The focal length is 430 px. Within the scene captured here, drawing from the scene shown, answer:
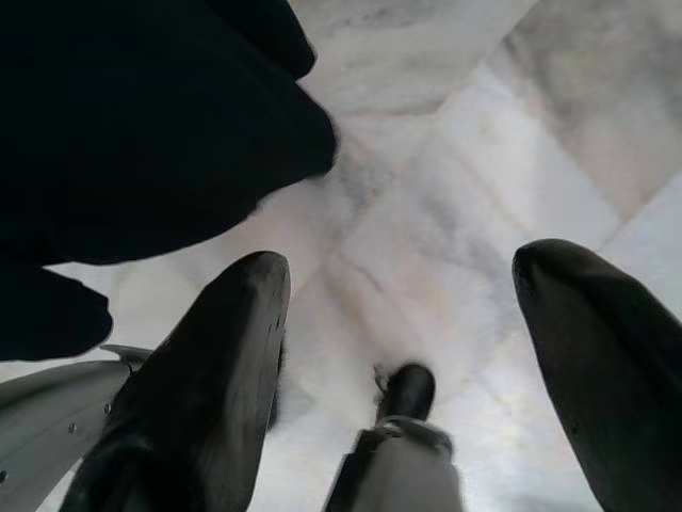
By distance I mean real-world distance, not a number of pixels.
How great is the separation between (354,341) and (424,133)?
0.334 meters

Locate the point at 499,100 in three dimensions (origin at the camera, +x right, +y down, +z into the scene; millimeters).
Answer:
(239, -227, 640)

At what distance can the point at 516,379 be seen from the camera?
1.994 ft

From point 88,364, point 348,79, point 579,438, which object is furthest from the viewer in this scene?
point 348,79

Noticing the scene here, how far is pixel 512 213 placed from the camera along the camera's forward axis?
24.65 inches

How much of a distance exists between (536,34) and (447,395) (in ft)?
1.794

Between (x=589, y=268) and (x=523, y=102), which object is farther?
(x=523, y=102)

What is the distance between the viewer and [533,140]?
628 mm

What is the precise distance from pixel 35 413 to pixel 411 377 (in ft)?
1.493

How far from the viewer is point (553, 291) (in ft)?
0.273

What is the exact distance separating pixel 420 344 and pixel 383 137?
12.58 inches

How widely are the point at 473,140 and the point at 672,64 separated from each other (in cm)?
28.3

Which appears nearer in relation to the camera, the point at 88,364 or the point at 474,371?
the point at 88,364

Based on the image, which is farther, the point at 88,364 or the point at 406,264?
the point at 406,264

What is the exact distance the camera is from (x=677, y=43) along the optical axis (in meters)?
0.598

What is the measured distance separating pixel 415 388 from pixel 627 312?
0.574 meters

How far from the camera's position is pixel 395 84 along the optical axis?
672 mm

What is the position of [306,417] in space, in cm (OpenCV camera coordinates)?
(-5.0, 25.3, 66.6)

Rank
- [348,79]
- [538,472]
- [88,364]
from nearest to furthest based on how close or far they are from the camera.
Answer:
[88,364], [538,472], [348,79]

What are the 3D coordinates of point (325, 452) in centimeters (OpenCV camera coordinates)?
(-2.0, 30.3, 65.7)

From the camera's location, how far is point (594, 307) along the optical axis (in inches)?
2.76

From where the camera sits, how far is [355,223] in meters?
0.671

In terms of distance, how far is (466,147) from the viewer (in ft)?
2.115
